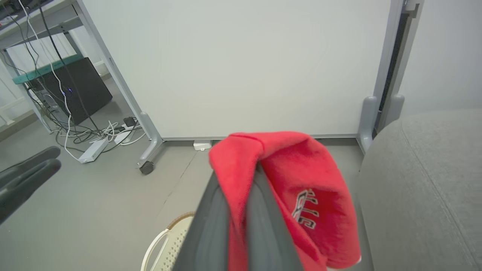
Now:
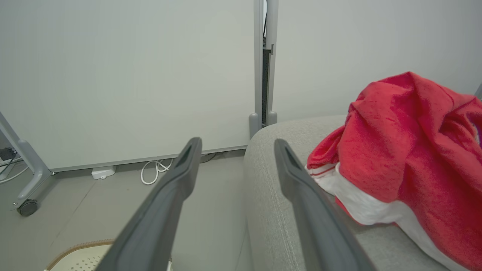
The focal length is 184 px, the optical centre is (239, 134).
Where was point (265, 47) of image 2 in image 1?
[405, 9]
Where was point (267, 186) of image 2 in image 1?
[435, 202]
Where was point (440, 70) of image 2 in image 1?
out of view
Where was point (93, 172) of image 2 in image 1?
[194, 144]
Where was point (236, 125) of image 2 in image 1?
[343, 110]
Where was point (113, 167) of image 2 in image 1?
[210, 141]
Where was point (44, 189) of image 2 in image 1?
[158, 154]
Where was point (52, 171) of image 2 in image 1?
[163, 139]
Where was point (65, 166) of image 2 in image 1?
[173, 136]
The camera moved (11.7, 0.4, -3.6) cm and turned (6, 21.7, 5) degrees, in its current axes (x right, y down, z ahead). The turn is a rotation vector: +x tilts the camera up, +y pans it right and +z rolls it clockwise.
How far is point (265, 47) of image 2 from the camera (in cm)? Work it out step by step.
Match in image 1: (405, 9)
Lens distortion: too large to triangulate
Depth by eye ≈ 63.8 cm
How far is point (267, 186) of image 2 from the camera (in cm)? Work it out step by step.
Match in image 1: (435, 202)
Lens distortion: too large to triangulate
Depth by eye ≈ 33.2 cm
